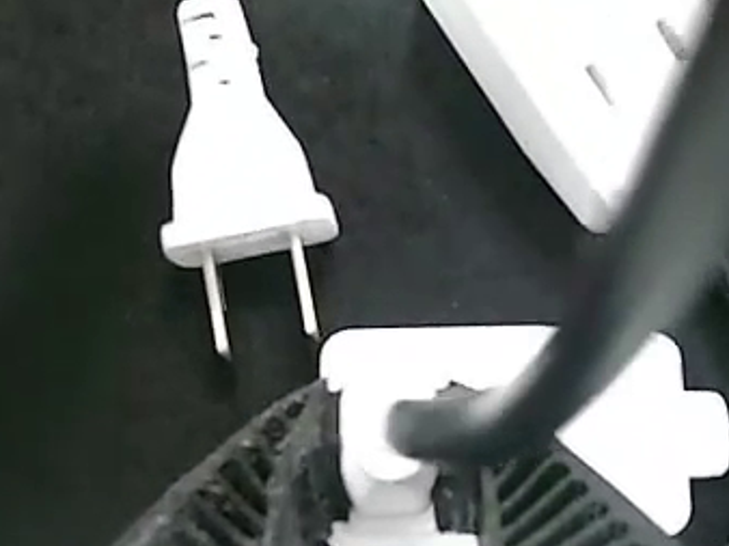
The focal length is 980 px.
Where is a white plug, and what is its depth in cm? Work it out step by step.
Location: (244, 197)
Endpoints: (172, 203), (300, 145)
Apparent span = sqrt((300 - 172)^2 + (203 - 145)^2) = 141 px
Actual span: about 1.8 cm
Distance from the camera = focal length * actual span / apparent span = 980 * 1.8 / 141 = 12.5 cm
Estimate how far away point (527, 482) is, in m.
0.109
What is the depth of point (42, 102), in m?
0.136
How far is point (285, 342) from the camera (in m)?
0.137
